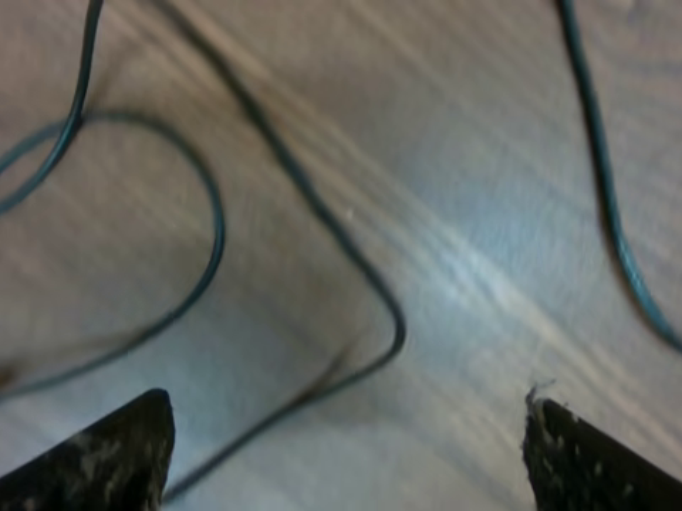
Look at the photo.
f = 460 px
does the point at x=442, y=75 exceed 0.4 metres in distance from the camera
No.
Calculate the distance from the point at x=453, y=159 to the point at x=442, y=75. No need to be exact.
About 0.03 metres.
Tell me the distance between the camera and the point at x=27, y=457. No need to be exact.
About 0.20 metres.
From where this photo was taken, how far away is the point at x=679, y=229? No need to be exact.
About 0.19 metres.
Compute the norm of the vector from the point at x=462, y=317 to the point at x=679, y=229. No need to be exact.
About 0.10 metres.
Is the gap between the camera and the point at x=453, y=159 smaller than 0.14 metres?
No.
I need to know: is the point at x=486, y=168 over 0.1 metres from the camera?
Yes.
